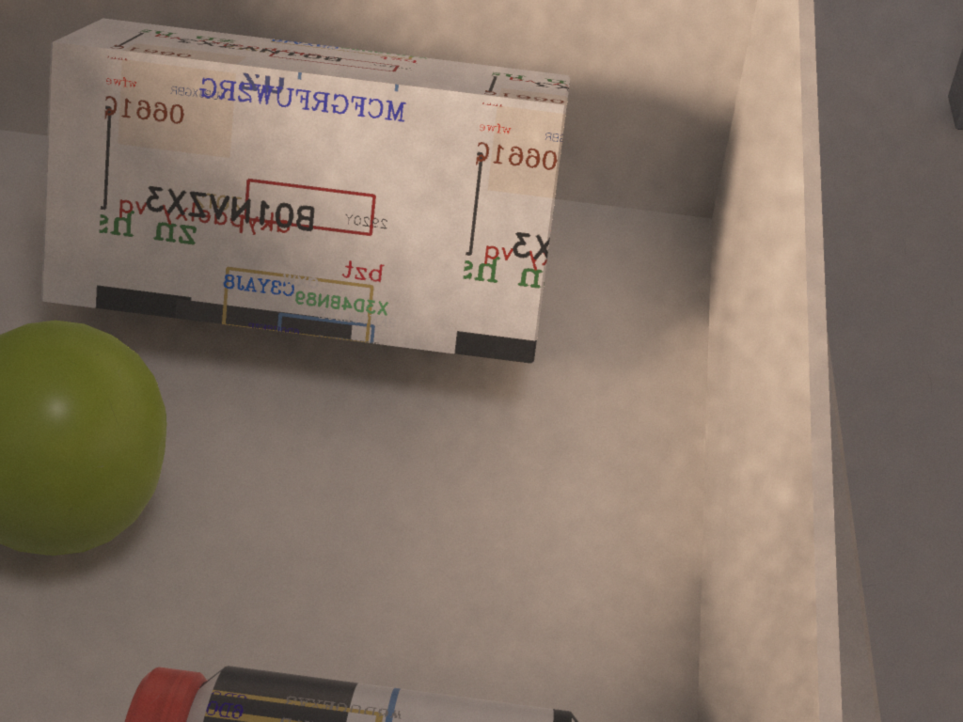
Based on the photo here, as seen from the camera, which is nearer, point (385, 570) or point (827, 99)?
point (385, 570)

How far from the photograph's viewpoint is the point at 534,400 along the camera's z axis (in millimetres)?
630

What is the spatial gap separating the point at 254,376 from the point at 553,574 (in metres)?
0.13

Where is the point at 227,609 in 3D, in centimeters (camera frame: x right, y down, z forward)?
(-7.8, 7.6, 55.6)

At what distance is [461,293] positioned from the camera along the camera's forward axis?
0.60 metres

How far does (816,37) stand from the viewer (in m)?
1.89

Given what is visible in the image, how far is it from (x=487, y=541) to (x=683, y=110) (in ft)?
0.63

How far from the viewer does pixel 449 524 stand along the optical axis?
58.7 centimetres

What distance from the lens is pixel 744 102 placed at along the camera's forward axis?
637mm

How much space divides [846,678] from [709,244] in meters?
0.20

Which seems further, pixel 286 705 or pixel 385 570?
pixel 385 570

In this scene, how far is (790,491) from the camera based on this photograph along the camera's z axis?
1.355ft

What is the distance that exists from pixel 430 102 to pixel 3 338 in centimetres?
15.2

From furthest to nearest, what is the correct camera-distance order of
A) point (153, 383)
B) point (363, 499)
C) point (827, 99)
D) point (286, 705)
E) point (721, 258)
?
1. point (827, 99)
2. point (721, 258)
3. point (363, 499)
4. point (153, 383)
5. point (286, 705)

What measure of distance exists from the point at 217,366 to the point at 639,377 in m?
0.15

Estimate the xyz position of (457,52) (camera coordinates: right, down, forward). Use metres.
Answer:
(-0.009, -0.113, 0.667)

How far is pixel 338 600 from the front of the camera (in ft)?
1.84

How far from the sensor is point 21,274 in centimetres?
65.7

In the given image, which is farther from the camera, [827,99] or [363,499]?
[827,99]

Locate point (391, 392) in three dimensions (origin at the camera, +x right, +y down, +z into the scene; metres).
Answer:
(-0.031, 0.011, 0.628)

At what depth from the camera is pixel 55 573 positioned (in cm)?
56.1

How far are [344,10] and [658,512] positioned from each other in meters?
0.22

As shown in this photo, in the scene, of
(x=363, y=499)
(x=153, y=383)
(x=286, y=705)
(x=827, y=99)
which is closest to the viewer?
(x=286, y=705)
